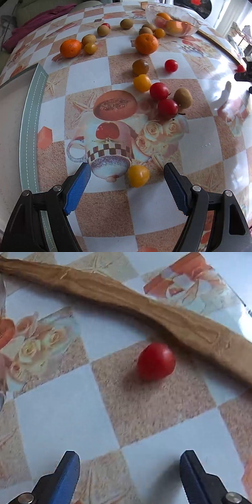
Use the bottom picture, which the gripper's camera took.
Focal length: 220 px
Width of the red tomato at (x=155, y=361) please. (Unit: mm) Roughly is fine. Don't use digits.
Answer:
Twenty-five millimetres
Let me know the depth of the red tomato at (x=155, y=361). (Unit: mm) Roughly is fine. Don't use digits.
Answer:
One hundred twenty-five millimetres
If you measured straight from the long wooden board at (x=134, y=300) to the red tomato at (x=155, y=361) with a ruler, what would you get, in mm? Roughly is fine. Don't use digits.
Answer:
Fifty-seven millimetres
